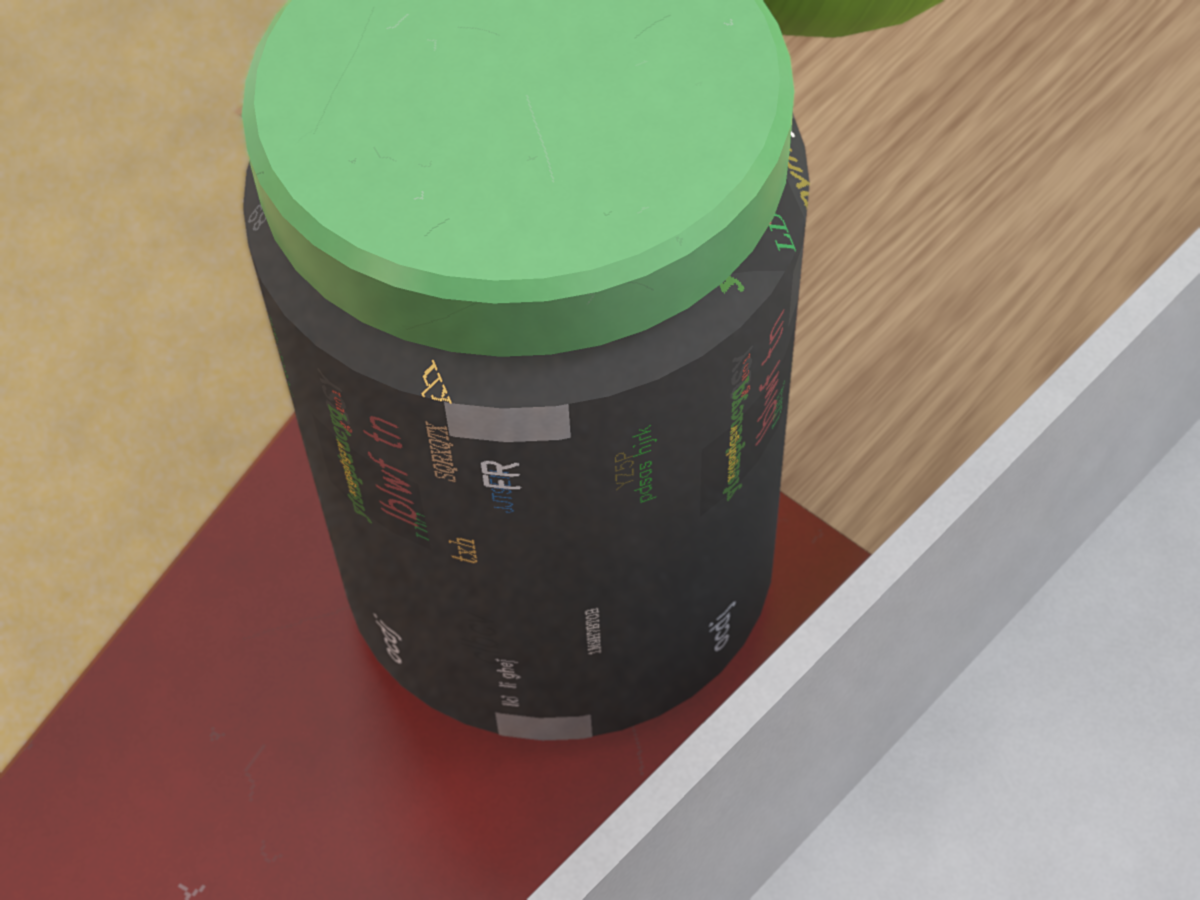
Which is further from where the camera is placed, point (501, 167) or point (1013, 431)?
point (1013, 431)

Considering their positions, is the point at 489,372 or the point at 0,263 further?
the point at 0,263

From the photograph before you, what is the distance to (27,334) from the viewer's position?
123.4 centimetres

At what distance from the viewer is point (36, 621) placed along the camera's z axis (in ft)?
3.658

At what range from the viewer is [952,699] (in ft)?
1.104

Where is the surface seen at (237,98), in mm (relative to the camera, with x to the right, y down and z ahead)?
(-257, -249, 1346)

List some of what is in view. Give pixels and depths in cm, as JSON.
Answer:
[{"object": "jar", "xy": [536, 334], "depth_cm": 23.9}]

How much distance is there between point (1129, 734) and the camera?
1.088ft

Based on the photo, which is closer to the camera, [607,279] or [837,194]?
[607,279]

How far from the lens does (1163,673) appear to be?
0.338 m

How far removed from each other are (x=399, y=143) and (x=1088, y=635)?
0.546ft

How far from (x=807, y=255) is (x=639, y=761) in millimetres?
120

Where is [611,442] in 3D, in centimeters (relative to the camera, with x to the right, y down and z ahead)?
(0.2, -0.1, 25.7)

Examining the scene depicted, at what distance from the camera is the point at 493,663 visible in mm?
309

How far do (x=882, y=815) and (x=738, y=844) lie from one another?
0.045 m

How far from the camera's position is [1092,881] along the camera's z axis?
1.041 ft

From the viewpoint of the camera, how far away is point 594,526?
0.274m

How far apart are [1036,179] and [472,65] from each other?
189 mm
